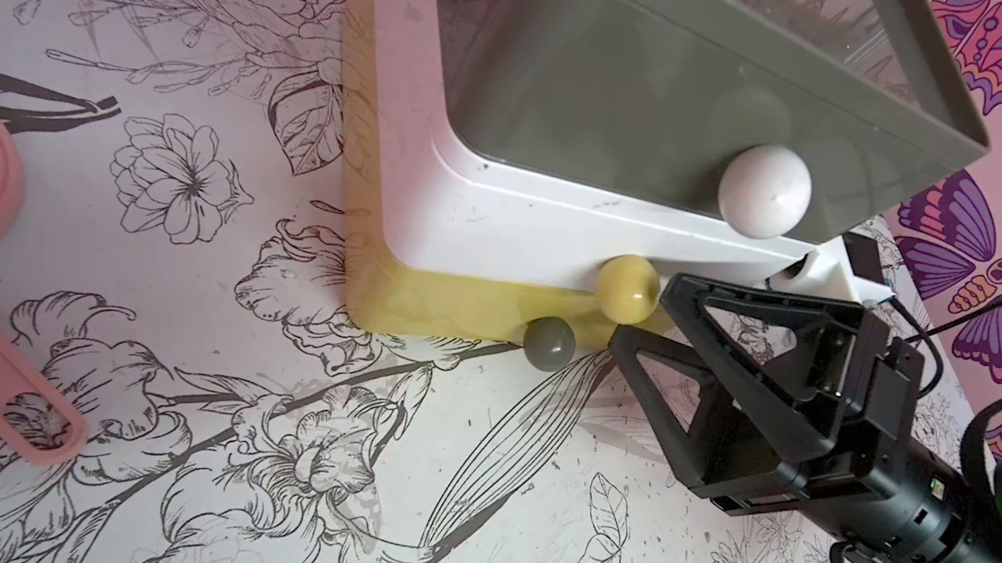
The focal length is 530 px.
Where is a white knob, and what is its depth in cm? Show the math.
Position in the image: (767, 178)
Opposite edges: (718, 191), (810, 191)
Size in pixels = 810 - 718 = 92 px
True size: about 2.9 cm
Depth = focal length * true size / size in pixels = 530 * 2.9 / 92 = 16.7 cm
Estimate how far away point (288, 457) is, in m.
0.24
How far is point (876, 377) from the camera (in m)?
0.21
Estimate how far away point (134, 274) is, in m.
0.23
